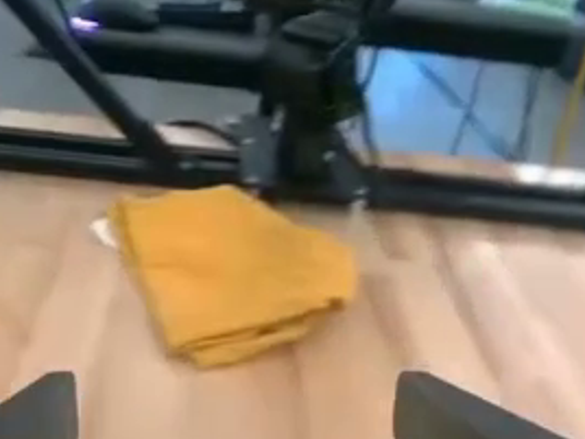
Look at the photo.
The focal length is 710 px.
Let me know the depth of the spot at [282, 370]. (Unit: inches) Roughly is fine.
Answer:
19
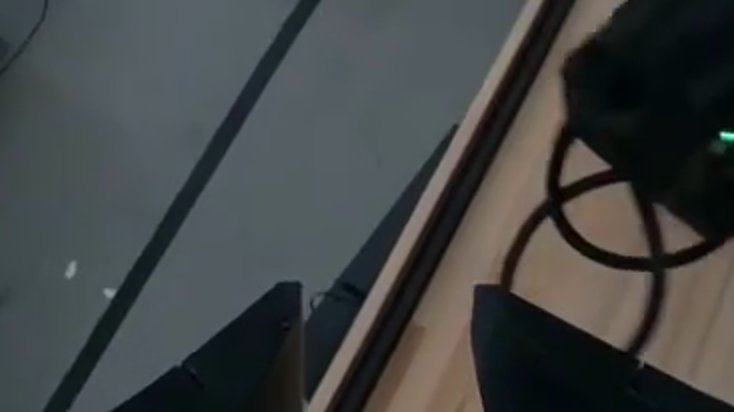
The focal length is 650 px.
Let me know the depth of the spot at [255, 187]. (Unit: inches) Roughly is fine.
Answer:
67
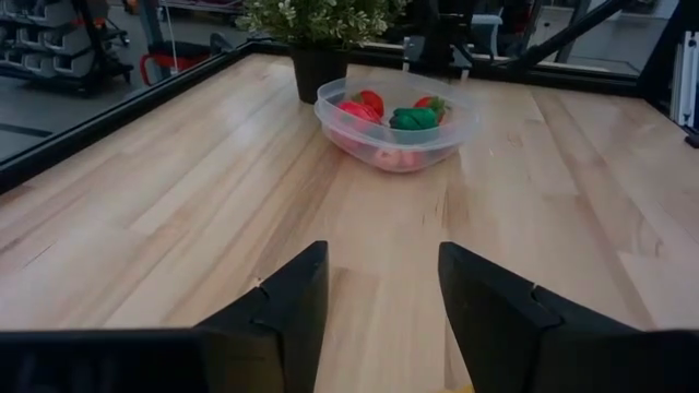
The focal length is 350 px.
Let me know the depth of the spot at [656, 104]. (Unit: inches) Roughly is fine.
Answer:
23
